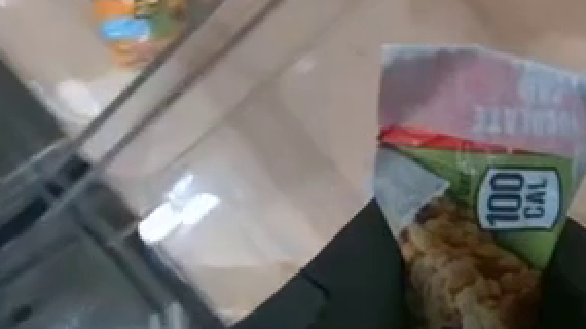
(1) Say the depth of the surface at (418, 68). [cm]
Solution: 7.7
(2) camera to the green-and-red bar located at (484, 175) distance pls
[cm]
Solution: 7.4
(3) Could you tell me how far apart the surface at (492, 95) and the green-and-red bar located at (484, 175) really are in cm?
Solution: 0.9
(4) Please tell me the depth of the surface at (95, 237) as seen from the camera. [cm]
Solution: 31.3
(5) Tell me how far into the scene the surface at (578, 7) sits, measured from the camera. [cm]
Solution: 21.0
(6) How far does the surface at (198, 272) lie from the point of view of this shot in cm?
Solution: 31.5
